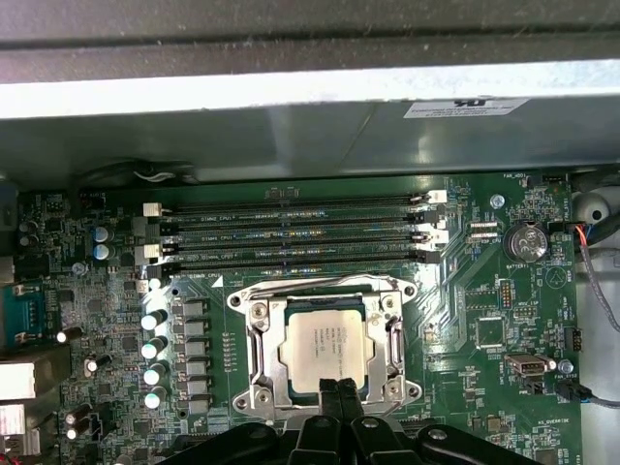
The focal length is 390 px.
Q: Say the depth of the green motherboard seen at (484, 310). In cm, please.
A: 21.2 centimeters
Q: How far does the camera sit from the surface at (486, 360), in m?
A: 0.212 meters
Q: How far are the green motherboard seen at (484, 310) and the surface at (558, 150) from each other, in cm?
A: 9.1 centimeters
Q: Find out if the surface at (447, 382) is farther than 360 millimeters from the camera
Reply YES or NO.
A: NO
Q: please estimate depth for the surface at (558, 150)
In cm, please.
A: 16.9 centimeters
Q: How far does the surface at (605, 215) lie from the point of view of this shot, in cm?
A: 22.8 centimeters
